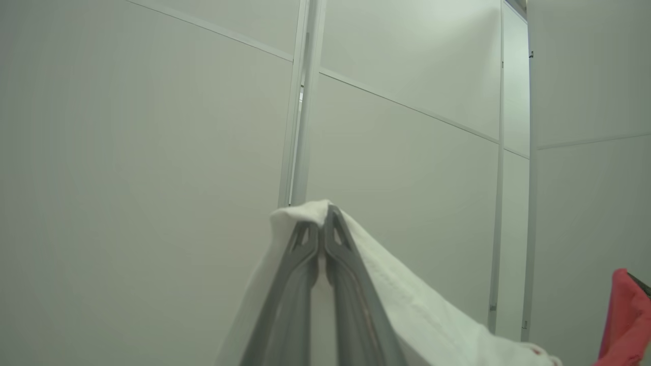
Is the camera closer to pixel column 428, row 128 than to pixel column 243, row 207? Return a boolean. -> false
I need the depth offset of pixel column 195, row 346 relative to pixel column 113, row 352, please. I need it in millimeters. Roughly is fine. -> About 76 millimetres.
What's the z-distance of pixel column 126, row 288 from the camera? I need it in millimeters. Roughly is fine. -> Depth: 460 millimetres.
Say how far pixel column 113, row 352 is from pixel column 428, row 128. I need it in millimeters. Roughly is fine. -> Close to 1028 millimetres.
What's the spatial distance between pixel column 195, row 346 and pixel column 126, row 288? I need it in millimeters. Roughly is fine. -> They're about 185 millimetres apart.
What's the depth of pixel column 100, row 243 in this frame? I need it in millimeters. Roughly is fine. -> Somewhere near 443 millimetres.
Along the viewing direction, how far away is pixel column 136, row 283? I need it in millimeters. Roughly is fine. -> Pixel column 136, row 283 sits about 469 millimetres away.
